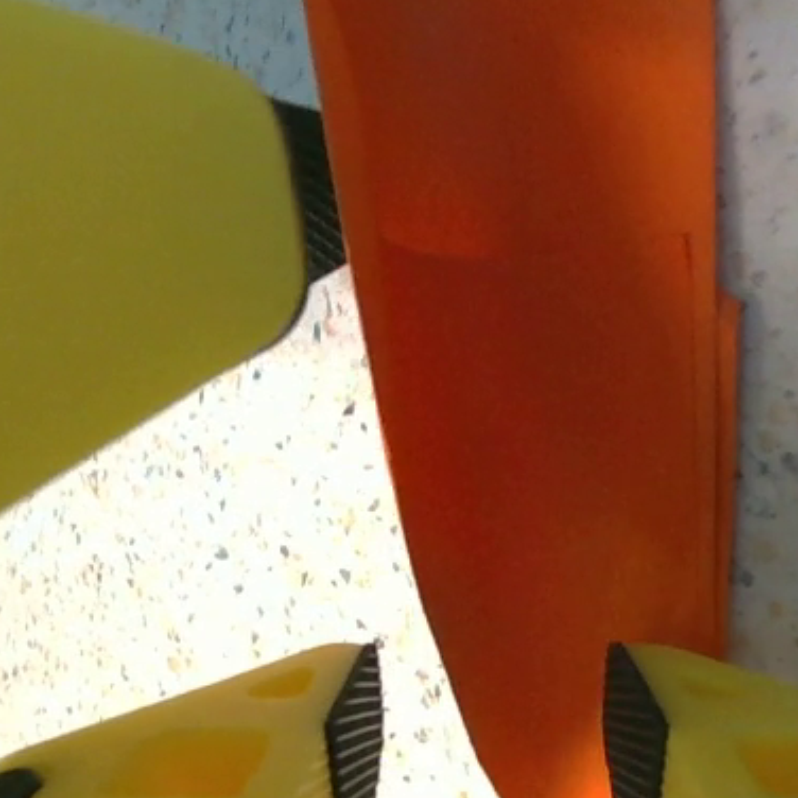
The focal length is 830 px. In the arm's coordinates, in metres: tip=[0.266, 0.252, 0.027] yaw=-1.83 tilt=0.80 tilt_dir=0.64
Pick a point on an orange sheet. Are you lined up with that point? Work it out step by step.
Orange sheet: pixel (512, 11)
Going straight down, the gripper lands at: (583, 642)
Error right in the image ~ -0.006 m
Error up in the image ~ 0.081 m
Image right, in the arm's axes = (cos(yaw), sin(yaw)) = (cos(-1.83), sin(-1.83)) = (-0.256, -0.967)
Image up, in the arm's axes = (-sin(yaw), cos(yaw)) = (0.967, -0.256)
Move = error right * image right + error up * image up = -0.006 * (-0.256, -0.967) + 0.081 * (0.967, -0.256) = (0.080, -0.015) m
Goal = tip + move = (0.266, 0.252) + (0.080, -0.015) = (0.346, 0.237) m
Distance to move = sqrt(0.080**2 + (-0.015)**2) = 0.081 m
Lined up (within 0.02 m)? 0.081 >= 0.02, so no
